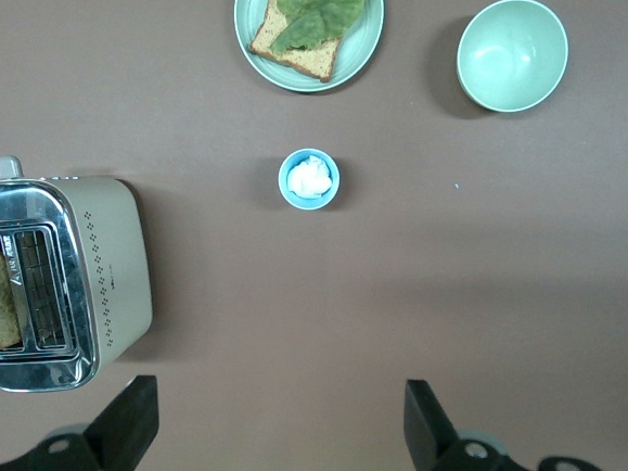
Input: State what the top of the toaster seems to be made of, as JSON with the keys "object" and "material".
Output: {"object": "toaster top", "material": "shiny metal"}
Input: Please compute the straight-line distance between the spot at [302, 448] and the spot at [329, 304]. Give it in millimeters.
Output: 250 millimetres
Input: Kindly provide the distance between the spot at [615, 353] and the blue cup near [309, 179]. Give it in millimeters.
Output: 529 millimetres
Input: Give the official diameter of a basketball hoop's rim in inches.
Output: 18 inches
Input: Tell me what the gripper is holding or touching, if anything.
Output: Nothing; the gripper is empty.
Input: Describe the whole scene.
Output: A pale toaster with a shiny metal top sits at the left of a plain grey-brown surface, with bread in one of its slots. Near the top are a plate holding a slice of bread topped with green leaves, an empty mint-green bowl, and a small blue bowl with something white in it. Two dark gripper fingers reach in from the bottom edge.
